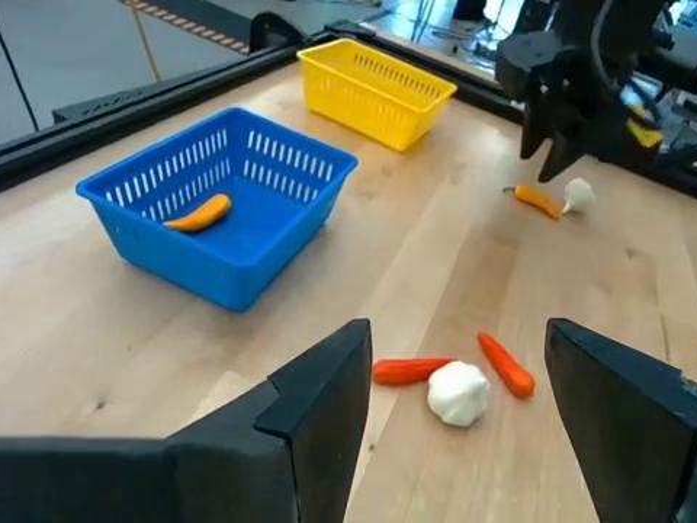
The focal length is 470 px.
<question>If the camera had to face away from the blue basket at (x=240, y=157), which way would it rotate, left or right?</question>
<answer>right</answer>
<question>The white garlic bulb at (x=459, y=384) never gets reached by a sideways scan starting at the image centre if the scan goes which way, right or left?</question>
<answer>left</answer>
